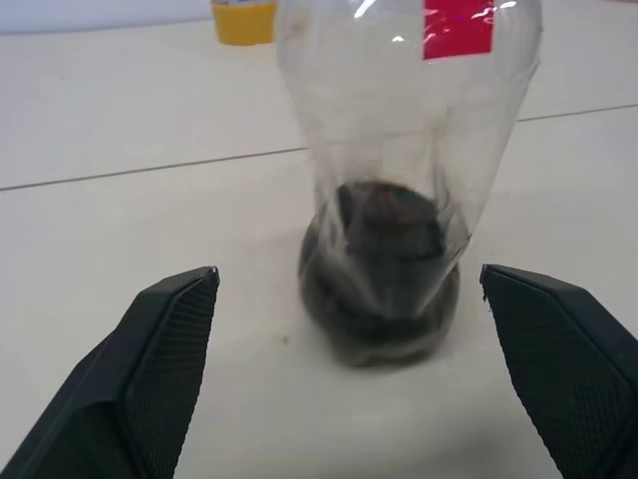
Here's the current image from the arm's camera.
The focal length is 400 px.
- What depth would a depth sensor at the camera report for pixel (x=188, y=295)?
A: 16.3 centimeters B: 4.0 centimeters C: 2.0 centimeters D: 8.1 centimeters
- D
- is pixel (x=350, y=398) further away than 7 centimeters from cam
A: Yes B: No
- A
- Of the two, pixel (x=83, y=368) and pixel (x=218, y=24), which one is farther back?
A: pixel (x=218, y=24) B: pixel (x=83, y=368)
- A
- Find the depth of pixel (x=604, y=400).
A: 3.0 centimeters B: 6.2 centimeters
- B
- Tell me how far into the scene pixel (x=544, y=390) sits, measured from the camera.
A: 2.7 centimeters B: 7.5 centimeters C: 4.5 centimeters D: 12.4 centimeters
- B
